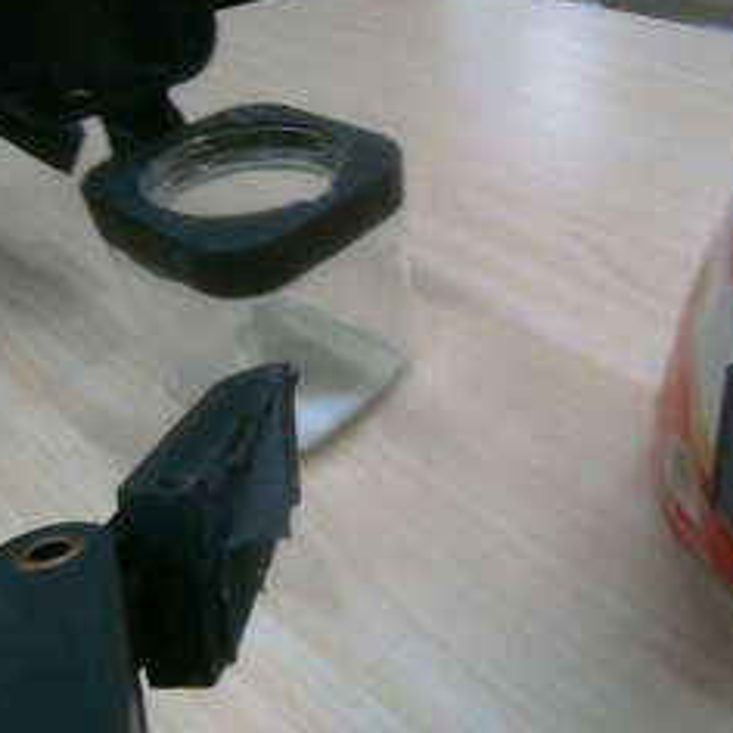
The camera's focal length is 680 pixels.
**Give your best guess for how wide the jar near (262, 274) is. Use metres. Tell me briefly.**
My estimate is 0.092 metres.

